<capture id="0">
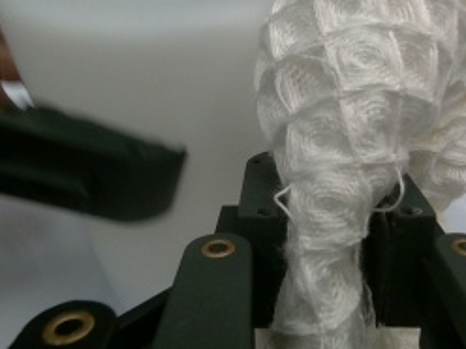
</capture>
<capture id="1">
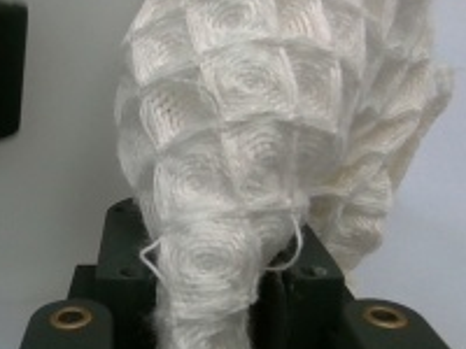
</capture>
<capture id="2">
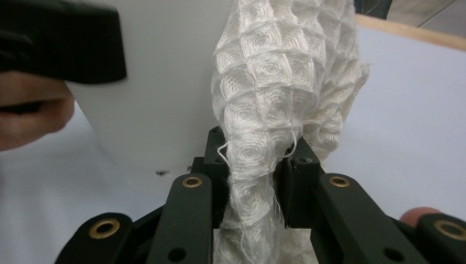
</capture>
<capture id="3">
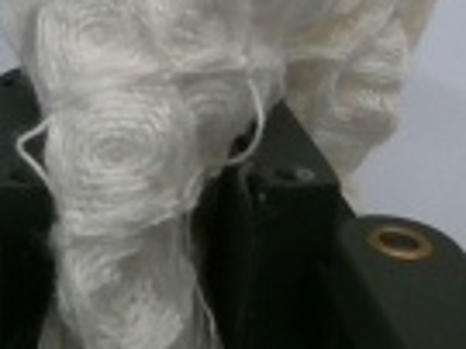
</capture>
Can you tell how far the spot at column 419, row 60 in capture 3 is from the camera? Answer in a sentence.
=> From the look of it, the spot at column 419, row 60 in capture 3 is 23.9 cm from the camera.
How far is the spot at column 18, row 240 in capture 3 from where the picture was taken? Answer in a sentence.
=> The range from the camera to the spot at column 18, row 240 in capture 3 is 7.7 cm.
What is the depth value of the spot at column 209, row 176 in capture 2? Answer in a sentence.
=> From the look of it, the spot at column 209, row 176 in capture 2 is 7.8 cm from the camera.
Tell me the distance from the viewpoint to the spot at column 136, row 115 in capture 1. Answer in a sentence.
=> The spot at column 136, row 115 in capture 1 appears at a camera distance of 7.7 cm.
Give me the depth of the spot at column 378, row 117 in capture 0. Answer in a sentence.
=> Along the camera's viewing axis, the spot at column 378, row 117 in capture 0 is 7.1 cm out.
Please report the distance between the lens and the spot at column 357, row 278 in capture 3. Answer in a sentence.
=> From the look of it, the spot at column 357, row 278 in capture 3 is 7.3 cm from the camera.
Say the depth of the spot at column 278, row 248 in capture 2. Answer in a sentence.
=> From the look of it, the spot at column 278, row 248 in capture 2 is 8.6 cm from the camera.
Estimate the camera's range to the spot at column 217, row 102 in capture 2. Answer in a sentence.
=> The image puts the spot at column 217, row 102 in capture 2 at a depth of 8.3 cm.
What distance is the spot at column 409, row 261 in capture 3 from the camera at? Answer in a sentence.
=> The depth of the spot at column 409, row 261 in capture 3 is 7.7 cm.
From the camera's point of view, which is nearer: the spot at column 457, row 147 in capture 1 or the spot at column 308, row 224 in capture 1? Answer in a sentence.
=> Of the two, the spot at column 457, row 147 in capture 1 and the spot at column 308, row 224 in capture 1, the one nearest the camera is the spot at column 308, row 224 in capture 1.
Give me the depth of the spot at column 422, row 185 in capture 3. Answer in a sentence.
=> The spot at column 422, row 185 in capture 3 appears at a camera distance of 20.9 cm.
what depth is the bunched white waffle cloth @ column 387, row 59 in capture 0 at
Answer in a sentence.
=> Seen from the camera, the bunched white waffle cloth @ column 387, row 59 in capture 0 lies at a depth of 7.0 cm.
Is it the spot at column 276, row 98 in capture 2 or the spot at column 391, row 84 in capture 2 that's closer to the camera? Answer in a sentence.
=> Of the spot at column 276, row 98 in capture 2 and the spot at column 391, row 84 in capture 2, the shallower in depth is the spot at column 276, row 98 in capture 2.
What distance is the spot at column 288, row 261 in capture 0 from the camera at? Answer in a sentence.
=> The camera is separated from the spot at column 288, row 261 in capture 0 by 7.9 cm.
